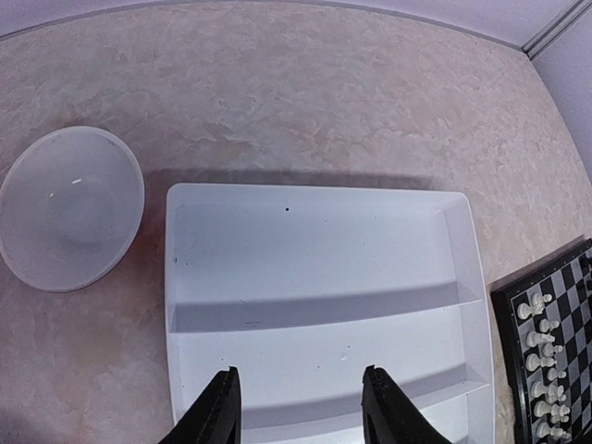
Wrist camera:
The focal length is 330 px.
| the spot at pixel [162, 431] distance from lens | 20 centimetres |
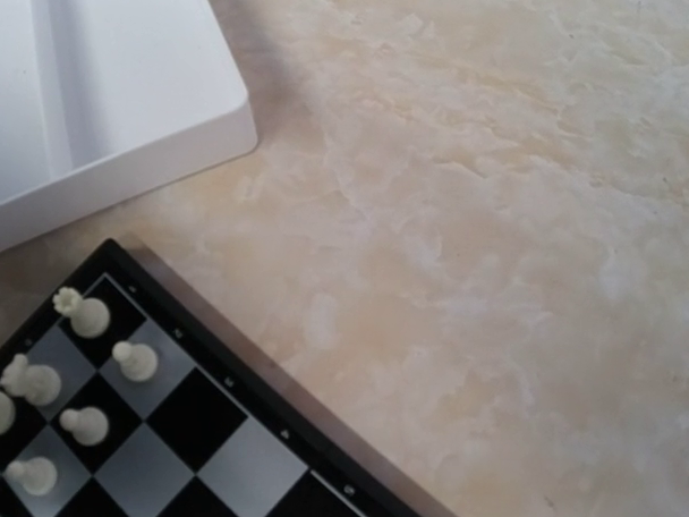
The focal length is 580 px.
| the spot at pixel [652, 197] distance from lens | 27 centimetres |
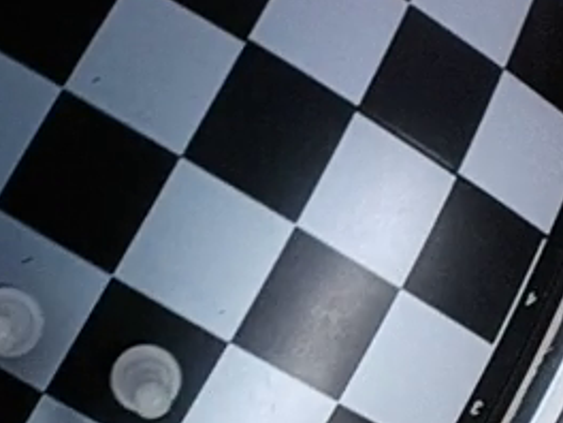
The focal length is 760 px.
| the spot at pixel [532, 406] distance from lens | 21 centimetres |
